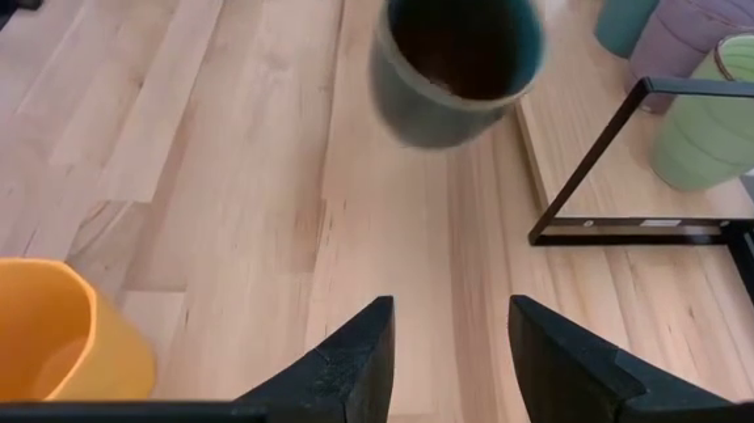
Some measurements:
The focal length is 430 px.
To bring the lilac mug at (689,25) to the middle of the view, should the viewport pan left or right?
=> Right
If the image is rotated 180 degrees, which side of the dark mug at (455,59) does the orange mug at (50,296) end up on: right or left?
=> Right
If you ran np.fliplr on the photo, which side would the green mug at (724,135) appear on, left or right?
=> Left
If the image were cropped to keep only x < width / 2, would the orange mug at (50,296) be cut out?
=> No
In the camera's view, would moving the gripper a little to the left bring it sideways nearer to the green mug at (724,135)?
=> No
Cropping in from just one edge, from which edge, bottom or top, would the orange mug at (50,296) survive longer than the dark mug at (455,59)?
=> Top
